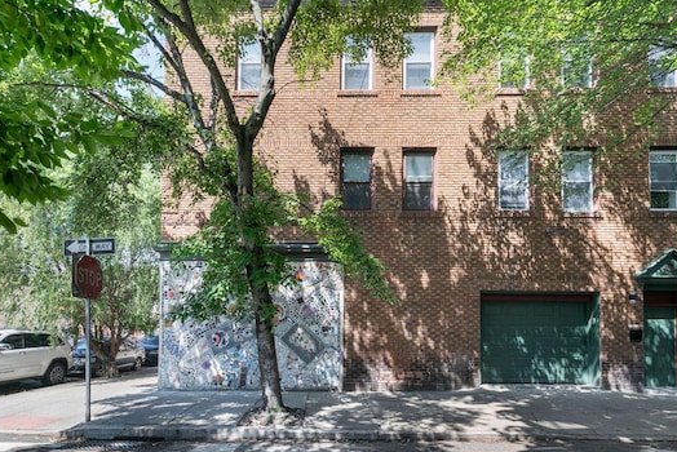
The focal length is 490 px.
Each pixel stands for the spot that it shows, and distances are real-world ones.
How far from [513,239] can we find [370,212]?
3372 mm

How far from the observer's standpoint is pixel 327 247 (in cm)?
827

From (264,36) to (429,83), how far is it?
485 cm

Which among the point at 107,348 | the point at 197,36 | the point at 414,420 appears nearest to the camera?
the point at 197,36

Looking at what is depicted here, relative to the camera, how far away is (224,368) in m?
11.2

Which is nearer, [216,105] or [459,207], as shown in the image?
[216,105]

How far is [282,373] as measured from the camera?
11120 millimetres

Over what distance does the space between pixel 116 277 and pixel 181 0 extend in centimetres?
989

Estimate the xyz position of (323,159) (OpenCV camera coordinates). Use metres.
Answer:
(-0.35, -1.58, 11.62)

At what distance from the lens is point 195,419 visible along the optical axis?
8.68 metres

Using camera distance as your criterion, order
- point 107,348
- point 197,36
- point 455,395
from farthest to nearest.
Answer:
1. point 107,348
2. point 455,395
3. point 197,36

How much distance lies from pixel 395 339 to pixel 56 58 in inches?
353

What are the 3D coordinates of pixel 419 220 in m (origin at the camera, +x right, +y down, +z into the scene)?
(1.88, -0.14, 11.44)

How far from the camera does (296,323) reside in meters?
11.2

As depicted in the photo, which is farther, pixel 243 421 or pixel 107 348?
pixel 107 348

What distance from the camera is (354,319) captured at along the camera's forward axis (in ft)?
37.0

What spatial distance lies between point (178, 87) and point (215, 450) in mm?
7907

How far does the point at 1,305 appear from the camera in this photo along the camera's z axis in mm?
13582

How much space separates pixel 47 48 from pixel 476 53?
27.5 feet

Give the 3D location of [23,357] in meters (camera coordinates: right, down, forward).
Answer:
(-7.97, 3.31, 12.57)

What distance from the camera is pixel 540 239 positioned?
1137cm

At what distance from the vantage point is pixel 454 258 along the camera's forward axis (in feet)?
37.2

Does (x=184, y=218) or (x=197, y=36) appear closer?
(x=197, y=36)
